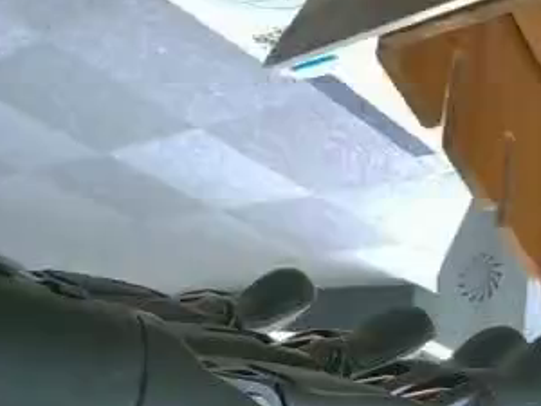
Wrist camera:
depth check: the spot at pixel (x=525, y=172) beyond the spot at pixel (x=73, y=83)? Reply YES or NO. NO
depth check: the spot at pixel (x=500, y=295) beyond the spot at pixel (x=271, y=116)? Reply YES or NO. NO
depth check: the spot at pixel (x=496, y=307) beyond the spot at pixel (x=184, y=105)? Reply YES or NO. NO
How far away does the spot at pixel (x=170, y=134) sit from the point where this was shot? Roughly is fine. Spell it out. two hundred forty-six centimetres
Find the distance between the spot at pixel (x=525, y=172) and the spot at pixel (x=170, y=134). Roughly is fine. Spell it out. two hundred thirty-one centimetres
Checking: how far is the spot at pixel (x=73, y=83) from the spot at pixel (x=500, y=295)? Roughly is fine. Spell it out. one hundred forty-two centimetres
